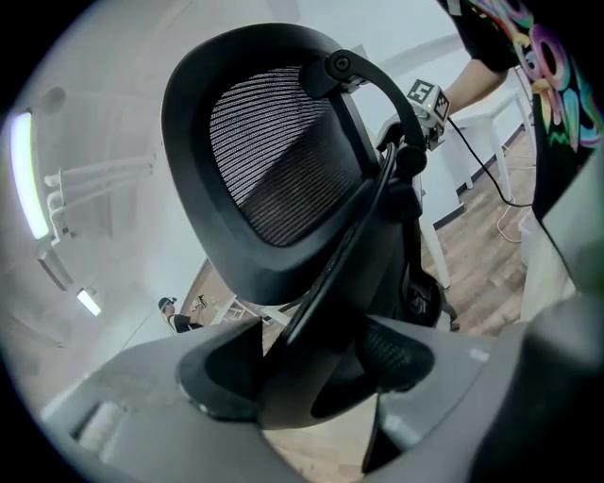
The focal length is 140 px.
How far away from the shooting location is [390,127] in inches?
10.05

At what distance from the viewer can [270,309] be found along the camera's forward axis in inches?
40.39

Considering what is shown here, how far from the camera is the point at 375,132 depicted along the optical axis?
78.9 centimetres
